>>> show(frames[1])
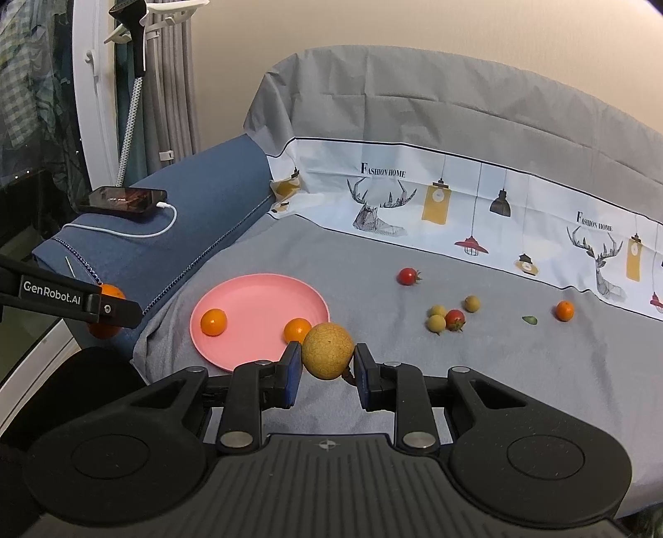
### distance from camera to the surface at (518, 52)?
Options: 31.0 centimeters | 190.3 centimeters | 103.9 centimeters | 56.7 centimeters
56.7 centimeters

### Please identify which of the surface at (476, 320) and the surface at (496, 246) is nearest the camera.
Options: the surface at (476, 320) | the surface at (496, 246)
the surface at (476, 320)

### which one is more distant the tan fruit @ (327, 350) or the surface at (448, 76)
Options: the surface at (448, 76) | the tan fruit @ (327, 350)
the surface at (448, 76)

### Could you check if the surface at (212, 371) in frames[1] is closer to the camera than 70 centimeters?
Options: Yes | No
Yes

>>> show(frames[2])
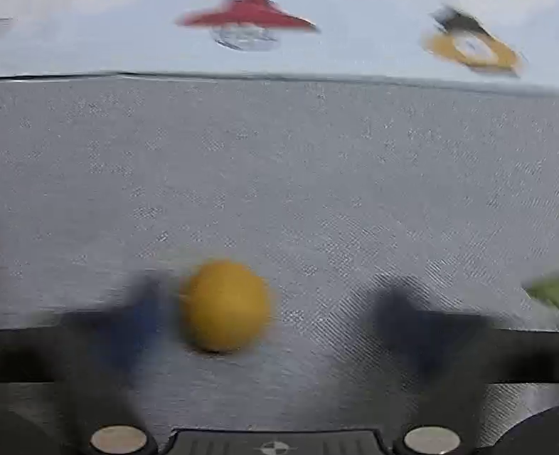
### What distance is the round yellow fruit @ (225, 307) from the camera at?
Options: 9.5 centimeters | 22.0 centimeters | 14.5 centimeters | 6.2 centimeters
14.5 centimeters

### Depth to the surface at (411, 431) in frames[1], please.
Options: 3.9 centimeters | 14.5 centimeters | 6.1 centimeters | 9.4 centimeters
6.1 centimeters

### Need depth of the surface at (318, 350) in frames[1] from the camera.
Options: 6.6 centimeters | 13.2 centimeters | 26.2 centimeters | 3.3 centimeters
13.2 centimeters

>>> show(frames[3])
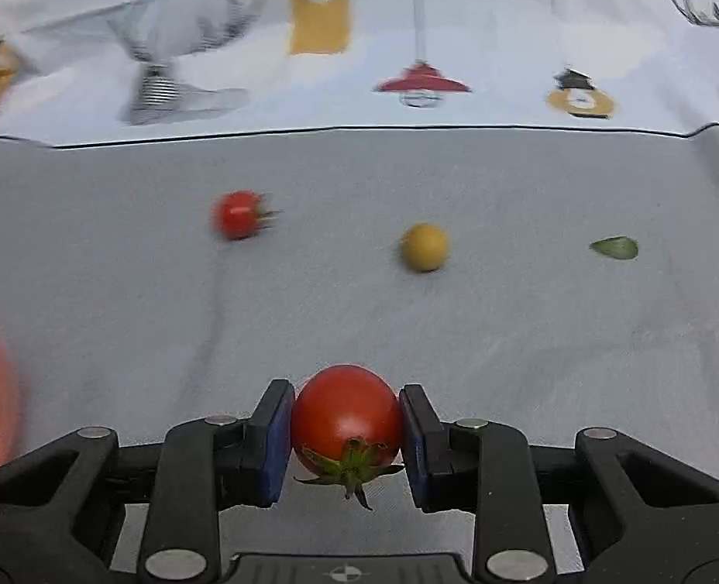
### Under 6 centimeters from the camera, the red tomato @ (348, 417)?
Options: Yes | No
No

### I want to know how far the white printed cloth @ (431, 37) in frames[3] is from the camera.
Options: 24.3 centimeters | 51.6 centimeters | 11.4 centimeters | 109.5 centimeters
51.6 centimeters

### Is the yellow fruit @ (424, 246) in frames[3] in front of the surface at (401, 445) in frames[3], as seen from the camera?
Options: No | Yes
No

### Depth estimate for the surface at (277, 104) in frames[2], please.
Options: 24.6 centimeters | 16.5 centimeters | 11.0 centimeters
24.6 centimeters

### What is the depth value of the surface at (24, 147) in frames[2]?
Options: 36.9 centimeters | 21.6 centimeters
21.6 centimeters

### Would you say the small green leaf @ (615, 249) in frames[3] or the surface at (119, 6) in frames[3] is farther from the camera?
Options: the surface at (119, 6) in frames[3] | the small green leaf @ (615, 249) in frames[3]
the surface at (119, 6) in frames[3]

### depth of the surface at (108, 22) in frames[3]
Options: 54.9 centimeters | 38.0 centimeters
54.9 centimeters

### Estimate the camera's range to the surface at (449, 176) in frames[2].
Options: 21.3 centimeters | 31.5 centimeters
21.3 centimeters

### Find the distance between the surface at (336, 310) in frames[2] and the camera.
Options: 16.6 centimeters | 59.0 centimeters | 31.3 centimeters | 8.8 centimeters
16.6 centimeters

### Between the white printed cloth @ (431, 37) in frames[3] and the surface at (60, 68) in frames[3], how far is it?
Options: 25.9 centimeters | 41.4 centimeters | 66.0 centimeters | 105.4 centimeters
41.4 centimeters

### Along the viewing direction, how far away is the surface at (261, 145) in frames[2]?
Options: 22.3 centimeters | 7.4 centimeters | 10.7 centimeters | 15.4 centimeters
22.3 centimeters

